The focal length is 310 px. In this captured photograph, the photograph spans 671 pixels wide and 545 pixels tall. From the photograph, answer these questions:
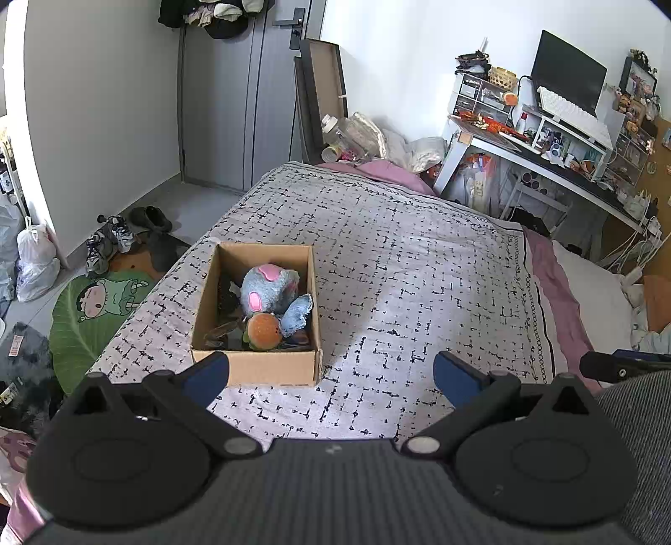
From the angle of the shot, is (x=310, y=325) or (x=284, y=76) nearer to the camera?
(x=310, y=325)

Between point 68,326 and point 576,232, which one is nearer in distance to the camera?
point 68,326

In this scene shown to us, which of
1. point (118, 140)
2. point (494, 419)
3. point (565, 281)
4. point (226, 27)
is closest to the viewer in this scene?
point (494, 419)

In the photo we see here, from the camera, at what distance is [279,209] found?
0.732 meters

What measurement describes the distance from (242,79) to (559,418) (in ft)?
5.489

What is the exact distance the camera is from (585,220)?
1171 millimetres

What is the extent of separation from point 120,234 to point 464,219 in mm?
1369

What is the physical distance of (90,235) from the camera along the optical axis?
1.153 m

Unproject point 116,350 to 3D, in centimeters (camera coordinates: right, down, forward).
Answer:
(-32.6, 10.8, 38.3)

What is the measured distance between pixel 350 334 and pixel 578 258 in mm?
889

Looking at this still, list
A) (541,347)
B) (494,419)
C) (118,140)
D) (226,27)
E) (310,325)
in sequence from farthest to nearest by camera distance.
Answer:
(118,140) → (226,27) → (541,347) → (310,325) → (494,419)

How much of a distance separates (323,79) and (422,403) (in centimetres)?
112.7

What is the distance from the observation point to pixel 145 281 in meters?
1.096

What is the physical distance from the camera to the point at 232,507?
0.041 meters

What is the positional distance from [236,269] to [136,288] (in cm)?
83.4

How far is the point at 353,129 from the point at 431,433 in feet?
3.798

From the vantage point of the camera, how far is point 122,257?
1166mm

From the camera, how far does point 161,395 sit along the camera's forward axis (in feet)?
0.243

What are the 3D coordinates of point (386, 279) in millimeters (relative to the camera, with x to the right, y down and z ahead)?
(104, 0, 596)

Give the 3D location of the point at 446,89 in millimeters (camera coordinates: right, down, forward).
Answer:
(481, -797, 1073)

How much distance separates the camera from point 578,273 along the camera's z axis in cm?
74.6

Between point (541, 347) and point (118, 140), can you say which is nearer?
point (541, 347)

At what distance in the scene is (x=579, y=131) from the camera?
0.800 meters
